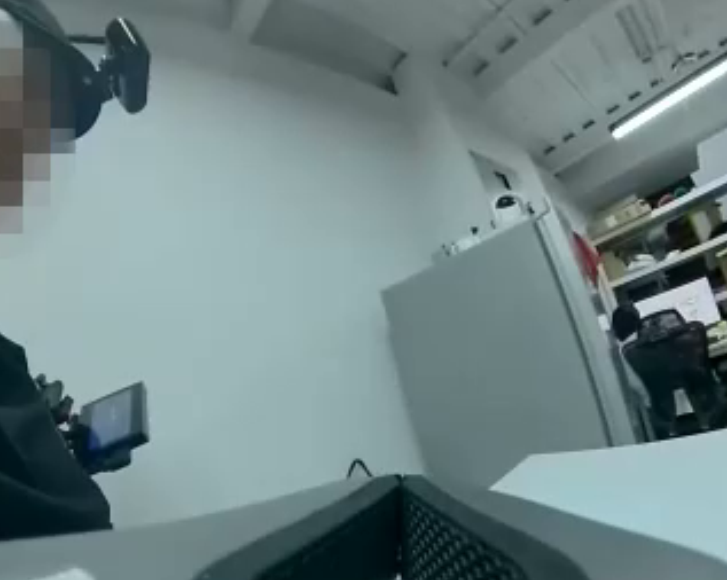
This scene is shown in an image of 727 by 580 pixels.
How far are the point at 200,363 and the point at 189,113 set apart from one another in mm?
804

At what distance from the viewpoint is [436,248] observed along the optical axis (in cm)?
147.4

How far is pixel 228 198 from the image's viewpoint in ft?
3.321

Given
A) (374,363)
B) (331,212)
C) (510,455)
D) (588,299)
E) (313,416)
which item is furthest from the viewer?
(331,212)

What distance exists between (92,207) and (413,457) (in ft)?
3.730

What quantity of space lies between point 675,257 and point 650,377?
45.75 inches

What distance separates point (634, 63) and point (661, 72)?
40.1cm

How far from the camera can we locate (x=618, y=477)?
325mm

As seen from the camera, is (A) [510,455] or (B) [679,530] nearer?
(B) [679,530]

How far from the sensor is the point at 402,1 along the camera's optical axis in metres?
1.427

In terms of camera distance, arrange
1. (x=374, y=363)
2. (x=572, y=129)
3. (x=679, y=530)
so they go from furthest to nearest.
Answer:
(x=572, y=129) → (x=374, y=363) → (x=679, y=530)

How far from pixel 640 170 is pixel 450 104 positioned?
95.17 inches

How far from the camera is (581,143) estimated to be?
8.980ft

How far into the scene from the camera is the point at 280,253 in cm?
104.0

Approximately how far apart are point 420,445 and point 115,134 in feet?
4.147

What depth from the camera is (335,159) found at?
133.7cm

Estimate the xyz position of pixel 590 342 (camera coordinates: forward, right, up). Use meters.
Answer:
(0.635, 0.477, -0.108)

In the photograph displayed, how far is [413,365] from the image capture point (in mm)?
955

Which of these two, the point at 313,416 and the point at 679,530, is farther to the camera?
the point at 313,416

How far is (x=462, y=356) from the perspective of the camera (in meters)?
0.853

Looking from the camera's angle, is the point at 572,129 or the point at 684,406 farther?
the point at 572,129

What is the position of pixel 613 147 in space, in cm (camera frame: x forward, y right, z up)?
(266.2, 229.1, 138.7)

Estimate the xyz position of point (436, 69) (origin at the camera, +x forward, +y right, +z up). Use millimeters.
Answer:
(1768, 381, 1248)
